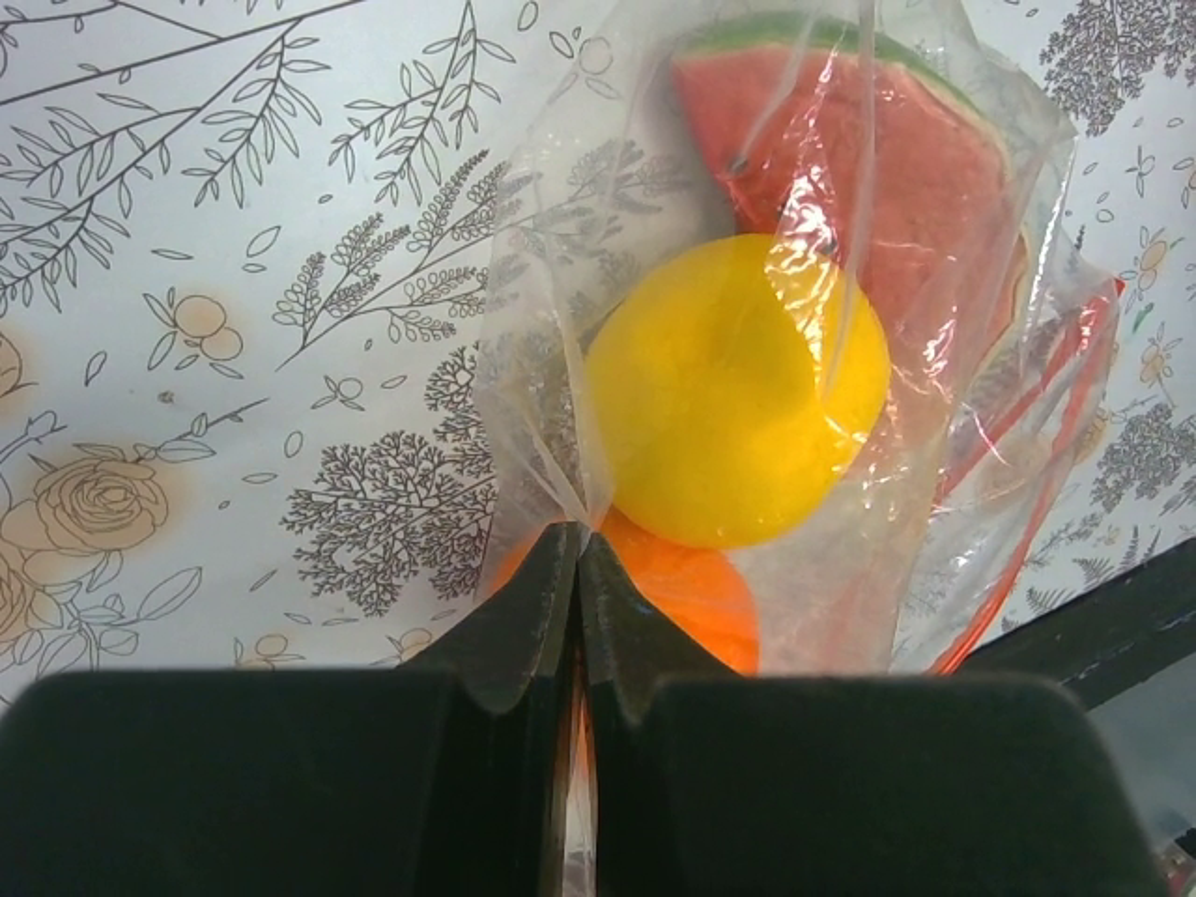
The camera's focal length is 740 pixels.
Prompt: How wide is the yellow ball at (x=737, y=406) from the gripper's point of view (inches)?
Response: about 3 in

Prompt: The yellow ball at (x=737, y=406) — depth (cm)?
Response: about 16 cm

